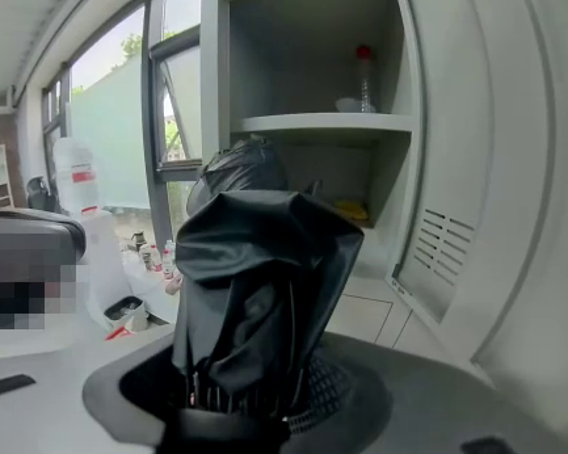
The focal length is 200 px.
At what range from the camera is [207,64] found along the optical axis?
0.713 feet

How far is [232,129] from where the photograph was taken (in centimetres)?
28.9

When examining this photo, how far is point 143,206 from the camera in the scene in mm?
1319

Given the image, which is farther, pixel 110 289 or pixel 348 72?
pixel 110 289

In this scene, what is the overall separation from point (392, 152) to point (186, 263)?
1.322ft

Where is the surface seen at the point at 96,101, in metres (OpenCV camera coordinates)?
(-1.700, -1.215, 1.143)

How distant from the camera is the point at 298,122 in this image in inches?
10.63

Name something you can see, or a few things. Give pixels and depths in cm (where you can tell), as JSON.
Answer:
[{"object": "umbrella", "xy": [261, 267]}, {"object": "bottle", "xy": [361, 78], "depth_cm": 42.8}]

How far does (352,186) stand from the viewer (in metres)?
0.61

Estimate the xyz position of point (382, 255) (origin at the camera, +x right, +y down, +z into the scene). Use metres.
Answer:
(0.174, 0.049, 0.343)

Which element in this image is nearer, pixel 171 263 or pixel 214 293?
pixel 214 293

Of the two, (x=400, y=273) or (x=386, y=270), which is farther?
(x=386, y=270)

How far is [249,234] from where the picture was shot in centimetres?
7.1

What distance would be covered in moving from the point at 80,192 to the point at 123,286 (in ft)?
2.34

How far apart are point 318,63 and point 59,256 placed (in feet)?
2.26

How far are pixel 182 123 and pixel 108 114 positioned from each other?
0.88 meters

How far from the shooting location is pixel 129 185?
1.30 meters

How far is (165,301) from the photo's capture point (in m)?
1.06
